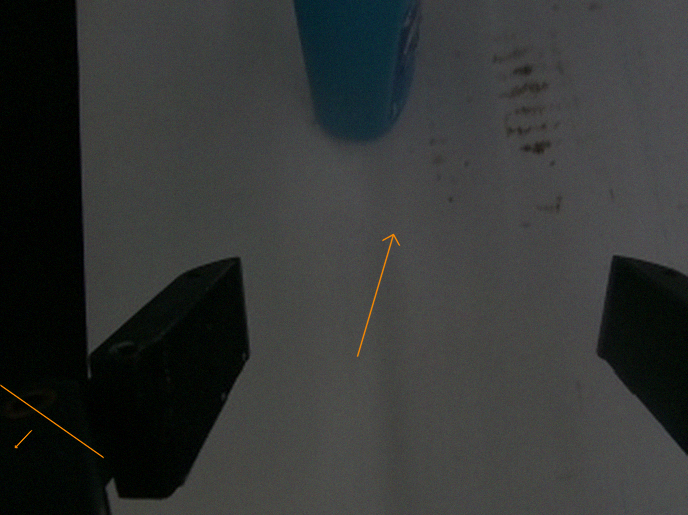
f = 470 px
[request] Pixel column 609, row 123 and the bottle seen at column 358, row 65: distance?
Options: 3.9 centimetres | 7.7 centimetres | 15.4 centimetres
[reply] 15.4 centimetres
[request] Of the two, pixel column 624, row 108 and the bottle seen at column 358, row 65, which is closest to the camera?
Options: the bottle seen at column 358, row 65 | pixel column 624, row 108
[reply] the bottle seen at column 358, row 65
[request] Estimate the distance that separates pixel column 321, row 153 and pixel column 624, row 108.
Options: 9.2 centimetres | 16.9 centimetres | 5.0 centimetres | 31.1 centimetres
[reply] 16.9 centimetres
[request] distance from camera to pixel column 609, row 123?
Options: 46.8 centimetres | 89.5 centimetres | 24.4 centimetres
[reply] 24.4 centimetres
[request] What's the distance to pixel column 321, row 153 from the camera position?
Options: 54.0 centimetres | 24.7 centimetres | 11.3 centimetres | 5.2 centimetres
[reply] 24.7 centimetres
